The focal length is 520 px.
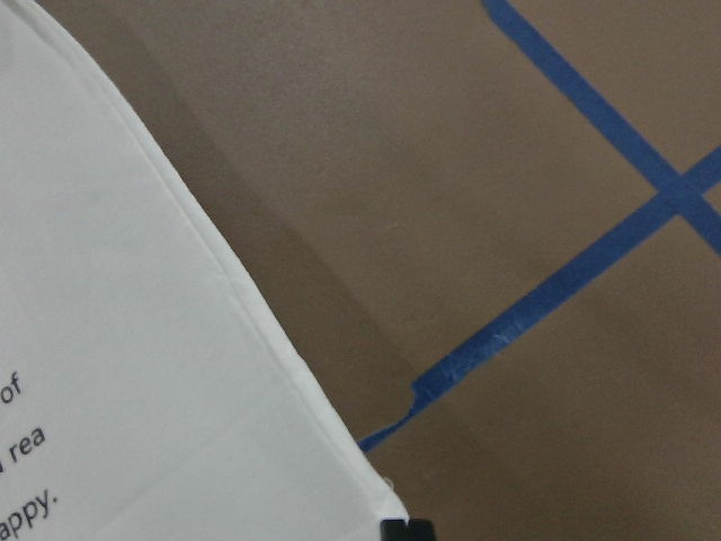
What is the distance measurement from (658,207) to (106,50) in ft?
0.81

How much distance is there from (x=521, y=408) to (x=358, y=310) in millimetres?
68

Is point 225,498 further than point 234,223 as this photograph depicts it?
No

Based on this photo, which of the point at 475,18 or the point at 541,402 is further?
the point at 475,18

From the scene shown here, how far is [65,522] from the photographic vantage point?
0.584 feet

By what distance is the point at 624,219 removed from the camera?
0.19 metres

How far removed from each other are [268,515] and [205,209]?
0.12 meters

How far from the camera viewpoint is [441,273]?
0.20 meters

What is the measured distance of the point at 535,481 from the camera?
0.18m

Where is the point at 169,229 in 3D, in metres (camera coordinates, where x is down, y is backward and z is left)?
(-0.015, -0.192, 0.071)

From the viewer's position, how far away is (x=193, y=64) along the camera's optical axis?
232 mm

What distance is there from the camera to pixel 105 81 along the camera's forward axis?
0.21 m

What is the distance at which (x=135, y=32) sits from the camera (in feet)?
0.79

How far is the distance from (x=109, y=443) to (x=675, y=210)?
0.22m

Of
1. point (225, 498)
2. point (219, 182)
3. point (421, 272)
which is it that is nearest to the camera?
point (225, 498)

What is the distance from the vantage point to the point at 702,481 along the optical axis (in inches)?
6.69

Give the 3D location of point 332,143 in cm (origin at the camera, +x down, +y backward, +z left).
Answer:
(-5.1, -21.4, 1.2)

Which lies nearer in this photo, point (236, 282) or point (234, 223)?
point (236, 282)

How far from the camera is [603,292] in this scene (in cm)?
18.6

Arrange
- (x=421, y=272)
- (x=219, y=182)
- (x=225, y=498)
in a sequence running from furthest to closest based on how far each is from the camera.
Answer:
(x=219, y=182)
(x=421, y=272)
(x=225, y=498)

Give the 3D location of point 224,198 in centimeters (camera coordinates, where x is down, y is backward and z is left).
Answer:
(-2.9, -21.6, 5.7)

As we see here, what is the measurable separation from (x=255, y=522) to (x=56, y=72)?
193 millimetres

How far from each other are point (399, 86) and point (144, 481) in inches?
6.94
